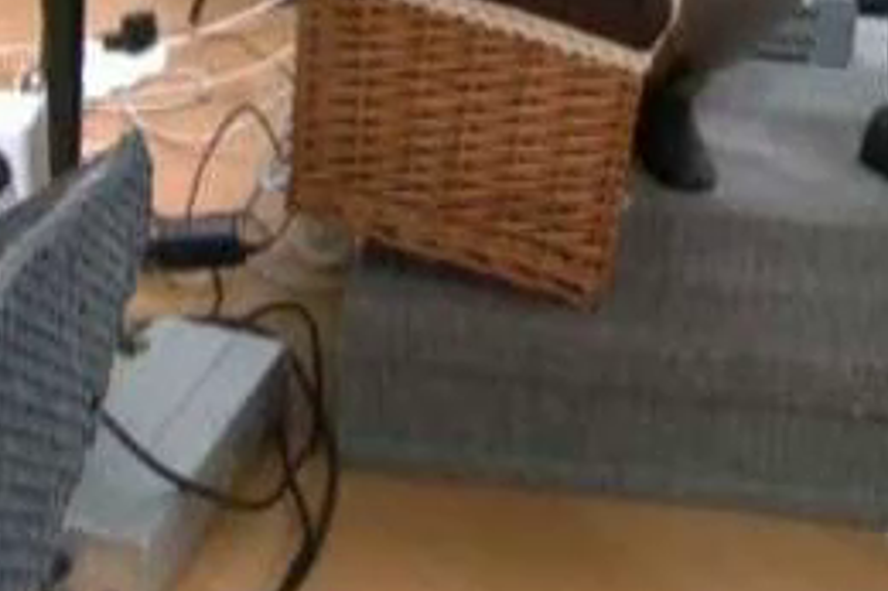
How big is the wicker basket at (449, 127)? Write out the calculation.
Physical span ≈ 29.0 cm
Opposite edges: (297, 82), (628, 181)
Apparent span = √((628 − 297)² + (181 − 82)²) = 345 px
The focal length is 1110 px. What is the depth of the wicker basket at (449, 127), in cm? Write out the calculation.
Depth = focal length × physical span ÷ apparent span = 1110 × 29.0 ÷ 345 = 93.3 cm
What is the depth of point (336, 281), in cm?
123.0
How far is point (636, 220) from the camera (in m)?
1.13
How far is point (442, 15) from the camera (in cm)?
91.4
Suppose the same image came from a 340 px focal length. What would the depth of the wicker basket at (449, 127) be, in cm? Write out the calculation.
Depth = focal length × physical span ÷ apparent span = 340 × 29.0 ÷ 345 = 28.6 cm
